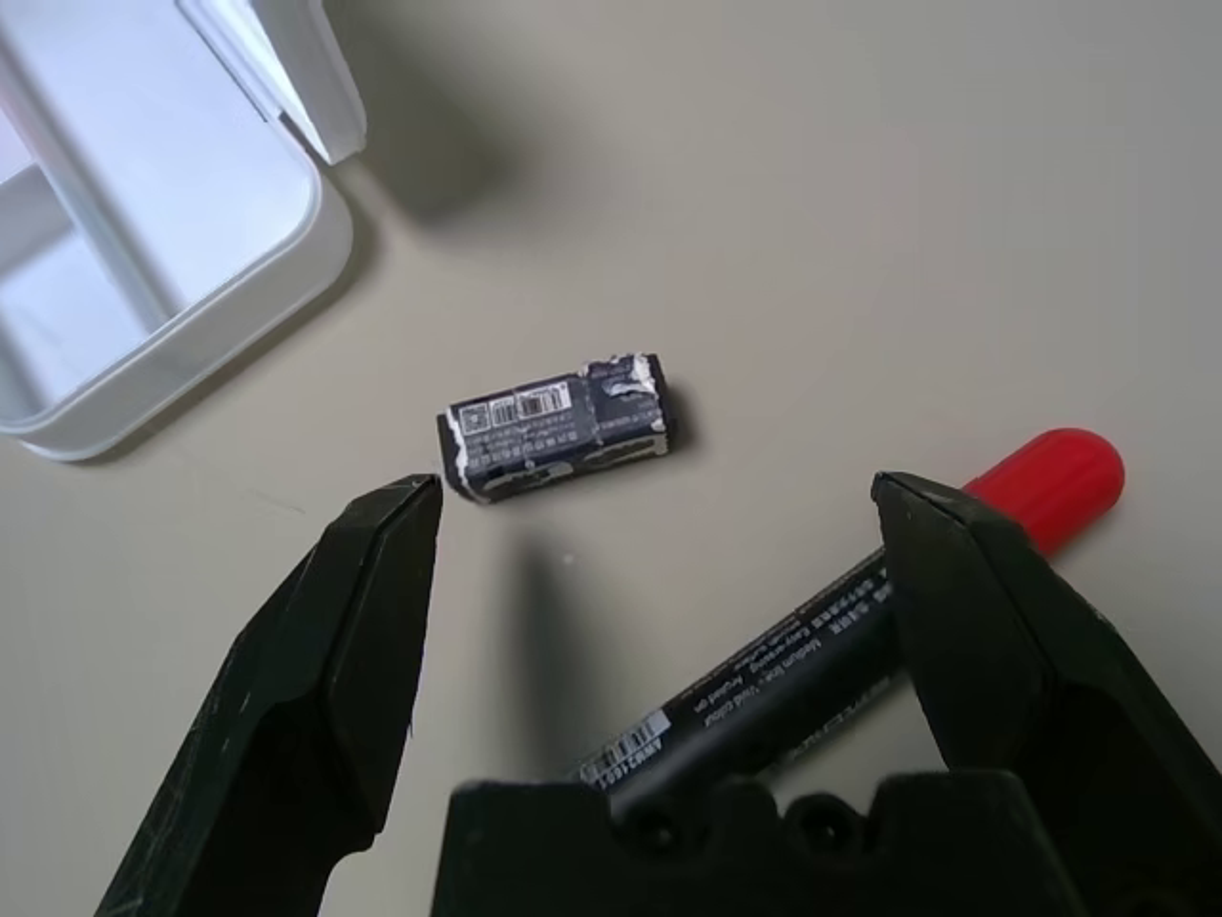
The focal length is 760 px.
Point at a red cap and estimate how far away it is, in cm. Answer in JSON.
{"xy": [1054, 486], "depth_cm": 12.5}
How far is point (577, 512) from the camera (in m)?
0.145
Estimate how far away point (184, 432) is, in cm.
15.6
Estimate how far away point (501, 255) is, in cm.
15.9
